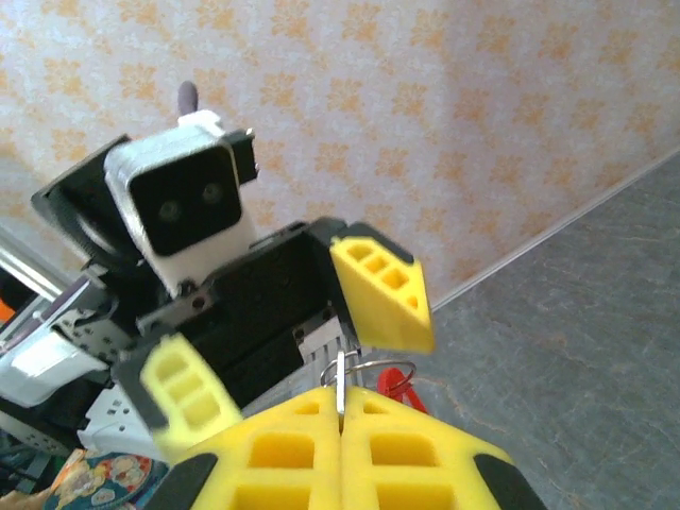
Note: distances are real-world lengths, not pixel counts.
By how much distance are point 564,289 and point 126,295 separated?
517 millimetres

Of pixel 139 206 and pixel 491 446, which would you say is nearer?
pixel 491 446

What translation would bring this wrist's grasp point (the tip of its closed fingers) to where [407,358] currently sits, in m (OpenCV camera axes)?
(0.097, 0.130, 0.546)

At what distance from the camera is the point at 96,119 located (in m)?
0.574

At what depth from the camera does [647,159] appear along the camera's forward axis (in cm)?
68.1

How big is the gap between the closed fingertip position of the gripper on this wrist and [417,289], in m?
0.086

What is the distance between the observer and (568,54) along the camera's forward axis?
593 mm

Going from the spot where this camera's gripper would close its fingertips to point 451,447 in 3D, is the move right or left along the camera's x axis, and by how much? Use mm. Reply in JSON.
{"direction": "right", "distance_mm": 17}

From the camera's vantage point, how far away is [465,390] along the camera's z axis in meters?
0.531

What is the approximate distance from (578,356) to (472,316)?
0.547 ft

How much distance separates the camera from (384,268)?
0.183 metres

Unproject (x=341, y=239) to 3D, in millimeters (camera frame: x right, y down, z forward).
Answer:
(-1, -6, 200)

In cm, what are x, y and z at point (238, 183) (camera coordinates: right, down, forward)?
(-4.4, -2.8, 17.3)

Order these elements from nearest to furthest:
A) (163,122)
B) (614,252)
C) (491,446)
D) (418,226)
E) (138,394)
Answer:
(491,446) → (138,394) → (614,252) → (163,122) → (418,226)

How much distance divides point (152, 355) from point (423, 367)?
1.662 feet

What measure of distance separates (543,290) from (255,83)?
48.8 centimetres

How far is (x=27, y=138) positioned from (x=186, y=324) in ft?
1.889

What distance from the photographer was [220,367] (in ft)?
0.636

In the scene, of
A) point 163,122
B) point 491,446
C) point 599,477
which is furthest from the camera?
point 163,122

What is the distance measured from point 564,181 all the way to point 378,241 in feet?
2.000

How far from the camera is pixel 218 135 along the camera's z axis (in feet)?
0.544

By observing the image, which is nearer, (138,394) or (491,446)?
(491,446)

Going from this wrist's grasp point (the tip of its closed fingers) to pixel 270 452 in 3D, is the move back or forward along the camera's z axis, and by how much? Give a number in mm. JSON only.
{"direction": "back", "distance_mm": 20}

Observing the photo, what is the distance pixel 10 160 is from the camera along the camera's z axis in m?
0.591

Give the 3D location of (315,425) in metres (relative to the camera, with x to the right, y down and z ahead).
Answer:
(-0.005, 0.031, 0.073)

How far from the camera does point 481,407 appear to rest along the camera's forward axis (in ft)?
1.638

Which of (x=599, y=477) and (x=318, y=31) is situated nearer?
(x=599, y=477)
